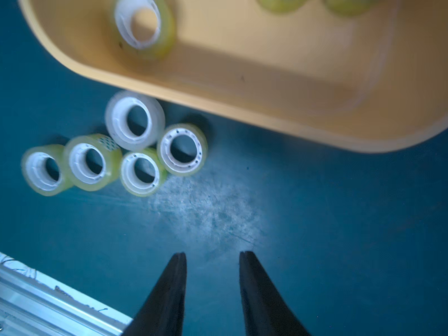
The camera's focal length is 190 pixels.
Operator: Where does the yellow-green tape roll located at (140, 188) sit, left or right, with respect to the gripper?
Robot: left
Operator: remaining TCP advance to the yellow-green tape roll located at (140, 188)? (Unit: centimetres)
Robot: 8.7
